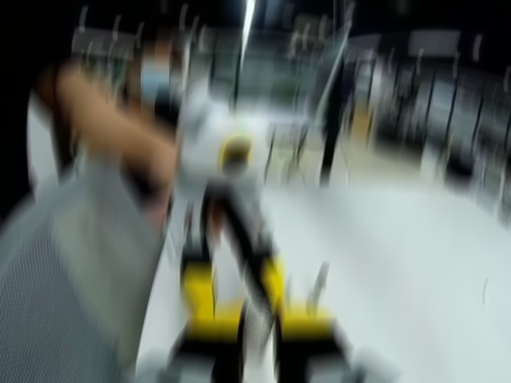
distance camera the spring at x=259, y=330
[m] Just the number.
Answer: 0.11
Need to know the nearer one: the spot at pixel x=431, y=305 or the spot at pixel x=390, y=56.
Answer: spot at pixel x=431, y=305
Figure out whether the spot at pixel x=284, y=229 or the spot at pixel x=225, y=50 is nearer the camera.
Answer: spot at pixel x=284, y=229
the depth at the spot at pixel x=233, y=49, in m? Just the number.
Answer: 5.07
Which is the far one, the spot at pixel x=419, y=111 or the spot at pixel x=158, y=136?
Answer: spot at pixel x=419, y=111
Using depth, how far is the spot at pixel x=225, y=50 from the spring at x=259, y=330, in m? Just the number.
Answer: 6.27
